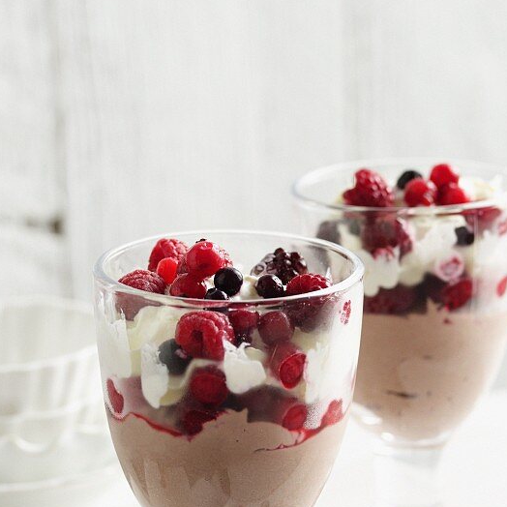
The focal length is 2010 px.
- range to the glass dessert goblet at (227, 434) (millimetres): 613
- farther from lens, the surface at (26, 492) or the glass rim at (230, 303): surface at (26, 492)
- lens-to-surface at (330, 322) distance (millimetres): 614
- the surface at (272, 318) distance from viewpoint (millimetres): 600
